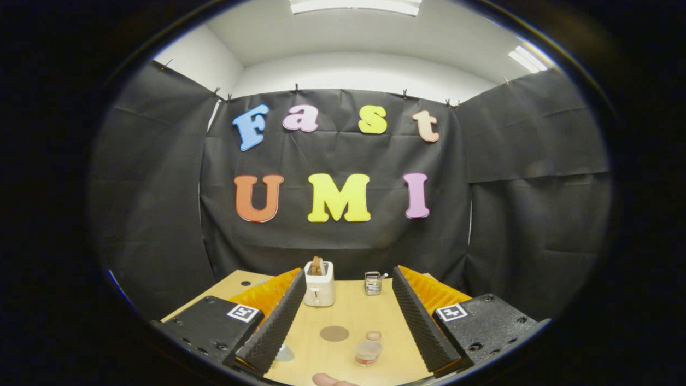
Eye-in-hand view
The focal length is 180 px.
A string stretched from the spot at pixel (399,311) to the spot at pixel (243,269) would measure 92.7 centimetres.
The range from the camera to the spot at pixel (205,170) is 94.3 centimetres.
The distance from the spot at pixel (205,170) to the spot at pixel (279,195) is 61.0 centimetres.
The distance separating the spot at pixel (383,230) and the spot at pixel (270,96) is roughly 132.7 centimetres.
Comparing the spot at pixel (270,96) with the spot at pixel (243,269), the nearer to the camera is the spot at pixel (243,269).
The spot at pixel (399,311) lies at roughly 51.5 centimetres from the camera.
